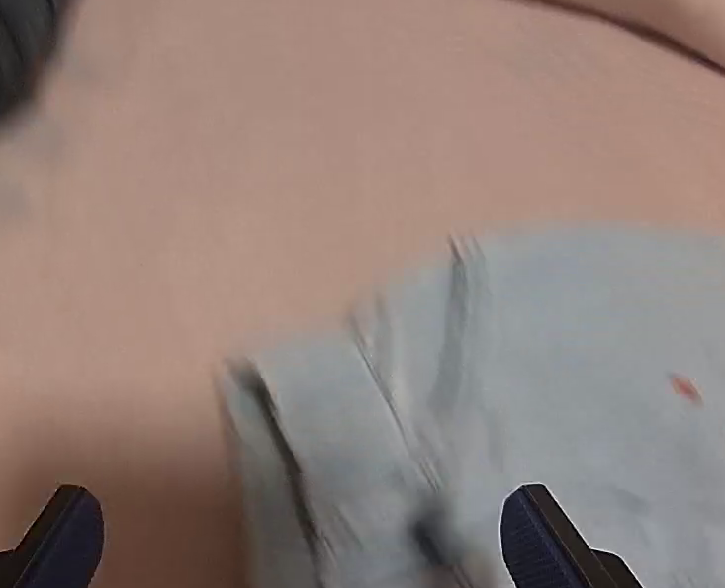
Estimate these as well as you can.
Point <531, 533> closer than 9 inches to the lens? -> Yes
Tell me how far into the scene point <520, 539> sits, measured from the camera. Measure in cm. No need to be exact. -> Maybe 10 centimetres.
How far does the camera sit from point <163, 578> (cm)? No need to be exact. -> Its depth is about 14 centimetres.
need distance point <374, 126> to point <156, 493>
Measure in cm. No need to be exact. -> Close to 17 centimetres.
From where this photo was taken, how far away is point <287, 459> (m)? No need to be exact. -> 0.16 metres, roughly.
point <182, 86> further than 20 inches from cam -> No
